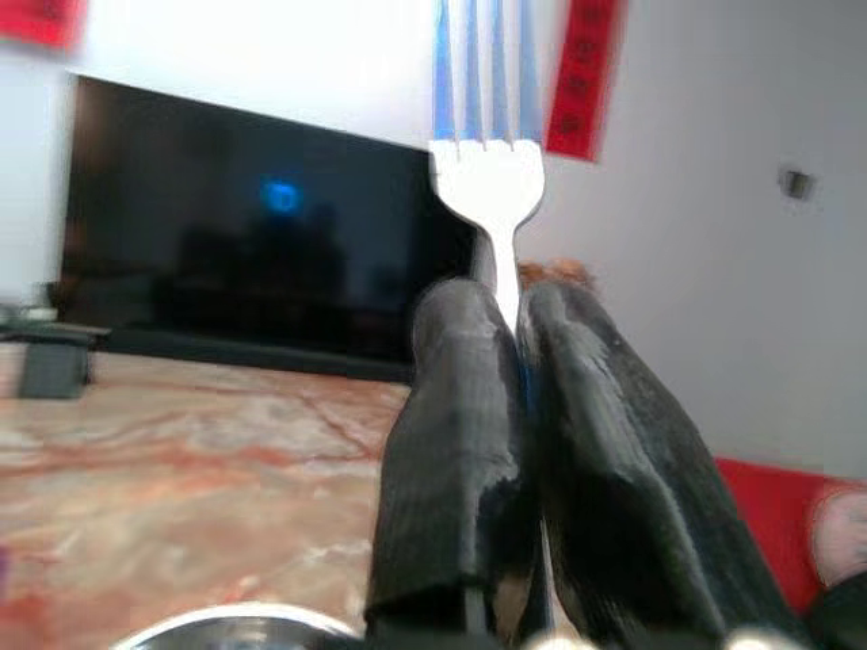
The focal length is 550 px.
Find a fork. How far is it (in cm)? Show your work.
Location: (489, 179)
Edges: (431, 169), (542, 162)
Size in pixels = √((542 − 431)² + (169 − 162)²) = 111 px
True size ≈ 2.4 cm
Distance = focal length × true size ÷ size in pixels = 550 × 2.4 ÷ 111 = 11.9 cm
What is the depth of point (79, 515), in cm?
41.8
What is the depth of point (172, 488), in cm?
48.0
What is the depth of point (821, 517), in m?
0.877
